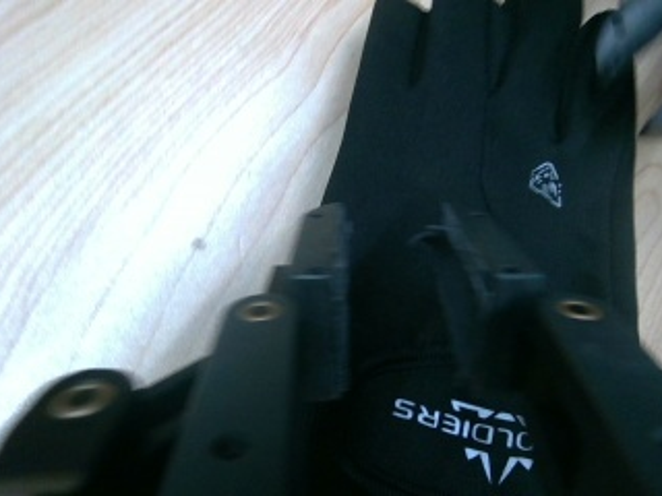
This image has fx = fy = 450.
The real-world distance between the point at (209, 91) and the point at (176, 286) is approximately 7 centimetres.
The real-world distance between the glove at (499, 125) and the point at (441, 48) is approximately 3 centimetres.
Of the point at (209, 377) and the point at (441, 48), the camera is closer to the point at (209, 377).
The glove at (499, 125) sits 15 centimetres from the camera.
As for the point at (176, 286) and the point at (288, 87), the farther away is the point at (288, 87).
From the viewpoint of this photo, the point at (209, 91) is 16 centimetres away.
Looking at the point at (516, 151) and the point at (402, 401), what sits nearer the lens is the point at (402, 401).
